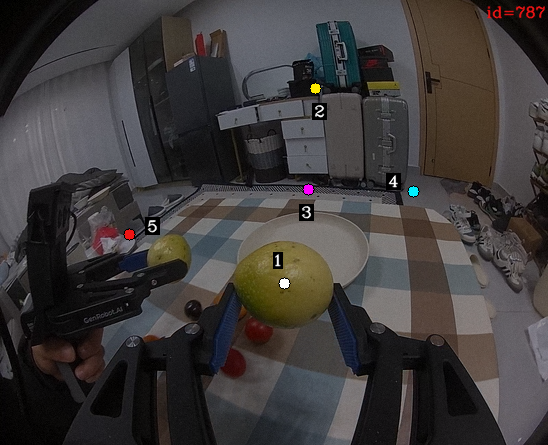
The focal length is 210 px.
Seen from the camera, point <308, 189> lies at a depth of 1.7 m.
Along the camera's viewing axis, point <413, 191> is 1.4 m out.
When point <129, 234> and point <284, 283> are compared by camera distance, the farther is point <129, 234>.
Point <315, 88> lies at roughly 1.3 m from the camera.
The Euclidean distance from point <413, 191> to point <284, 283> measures 1.8 m.
